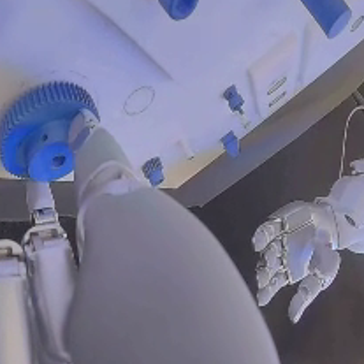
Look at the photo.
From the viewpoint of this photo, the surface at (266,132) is 45.9 cm away.
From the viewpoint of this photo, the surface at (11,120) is 9.4 cm away.
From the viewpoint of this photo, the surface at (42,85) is 10.1 cm away.
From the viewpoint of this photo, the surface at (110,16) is 8.4 cm away.
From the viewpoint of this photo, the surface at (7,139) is 9.8 cm away.
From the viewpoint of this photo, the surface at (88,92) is 12.3 cm away.
